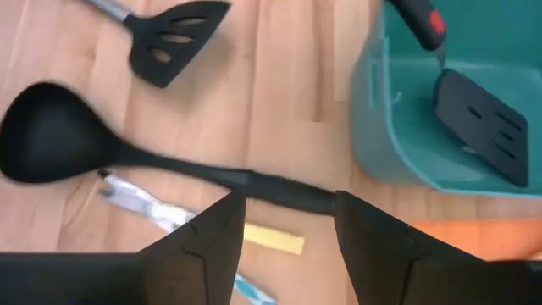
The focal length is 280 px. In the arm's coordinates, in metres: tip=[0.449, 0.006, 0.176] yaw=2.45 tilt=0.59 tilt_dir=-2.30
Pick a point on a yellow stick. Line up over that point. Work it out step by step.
Yellow stick: pixel (273, 239)
Spot straight below the gripper: (273, 212)
Offset right in the picture ≈ -0.001 m
Offset up in the picture ≈ -0.027 m
Picture right, in the arm's axes = (cos(yaw), sin(yaw)) = (cos(2.45), sin(2.45)) = (-0.770, 0.638)
Picture up, in the arm's axes = (-sin(yaw), cos(yaw)) = (-0.638, -0.770)
Move = offset right · picture right + offset up · picture up = -0.001 · (-0.770, 0.638) + (-0.027) · (-0.638, -0.770) = (0.018, 0.020) m
Goal = tip + move = (0.449, 0.006) + (0.018, 0.020) = (0.467, 0.026) m
Length of the move = √(0.018² + 0.020²) = 0.027 m
Lined up before moving (within 0.02 m)? 0.027 ≥ 0.02, so no
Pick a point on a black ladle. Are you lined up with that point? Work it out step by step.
Black ladle: pixel (127, 152)
Spot straight below the gripper: (273, 212)
Offset right in the picture ≈ -0.151 m
Offset up in the picture ≈ 0.058 m
Picture right, in the arm's axes = (cos(yaw), sin(yaw)) = (cos(2.45), sin(2.45)) = (-0.770, 0.638)
Picture up, in the arm's axes = (-sin(yaw), cos(yaw)) = (-0.638, -0.770)
Move = offset right · picture right + offset up · picture up = -0.151 · (-0.770, 0.638) + 0.058 · (-0.638, -0.770) = (0.079, -0.141) m
Goal = tip + move = (0.449, 0.006) + (0.079, -0.141) = (0.528, -0.135) m
Length of the move = √(0.079² + (-0.141)²) = 0.162 m
Lined up (within 0.02 m)? 0.162 ≥ 0.02, so no
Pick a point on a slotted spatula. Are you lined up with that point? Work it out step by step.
Slotted spatula: pixel (174, 38)
Spot straight below the gripper: (273, 212)
Offset right in the picture ≈ -0.110 m
Offset up in the picture ≈ 0.183 m
Picture right, in the arm's axes = (cos(yaw), sin(yaw)) = (cos(2.45), sin(2.45)) = (-0.770, 0.638)
Picture up, in the arm's axes = (-sin(yaw), cos(yaw)) = (-0.638, -0.770)
Move = offset right · picture right + offset up · picture up = -0.110 · (-0.770, 0.638) + 0.183 · (-0.638, -0.770) = (-0.032, -0.211) m
Goal = tip + move = (0.449, 0.006) + (-0.032, -0.211) = (0.417, -0.205) m
Length of the move = √((-0.032)² + (-0.211)²) = 0.213 m
Lined up (within 0.02 m)? 0.213 ≥ 0.02, so no
